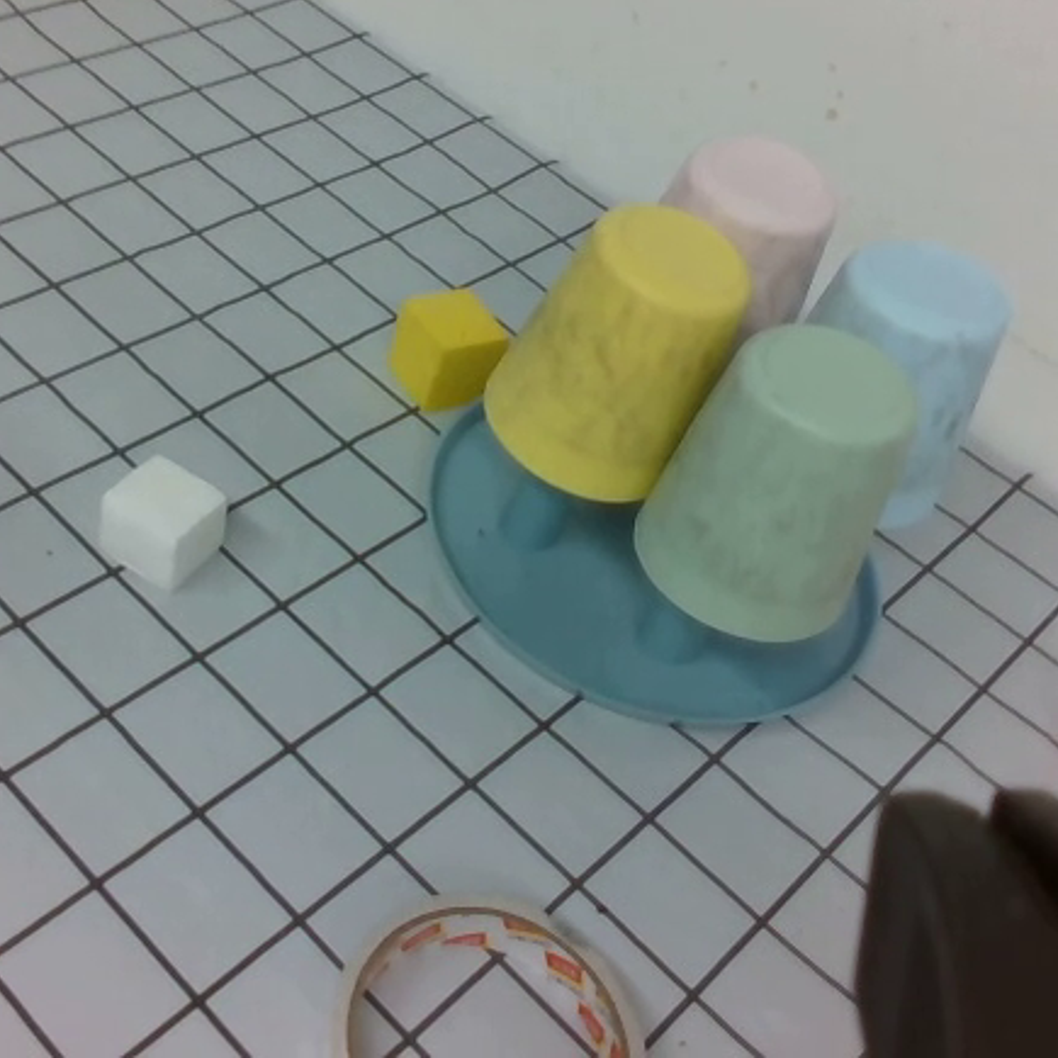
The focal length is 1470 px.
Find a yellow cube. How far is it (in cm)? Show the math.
Location: (448, 346)
Edge pixels: (399, 381), (489, 314)
Span in pixels = √((489 - 399)² + (381 - 314)²) = 112 px
Physical span ≈ 4.7 cm
Distance = focal length × physical span / span in pixels = 1470 × 4.7 / 112 = 61.7 cm
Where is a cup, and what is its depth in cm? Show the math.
Location: (755, 524)
Edge pixels: (705, 623), (871, 345)
Span in pixels = √((871 - 705)² + (623 - 345)²) = 324 px
Physical span ≈ 10.4 cm
Distance = focal length × physical span / span in pixels = 1470 × 10.4 / 324 = 47.2 cm
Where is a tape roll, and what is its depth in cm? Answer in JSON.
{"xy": [507, 930], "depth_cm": 44.6}
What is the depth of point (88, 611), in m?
0.511
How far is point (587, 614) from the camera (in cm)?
55.1
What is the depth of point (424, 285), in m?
0.679
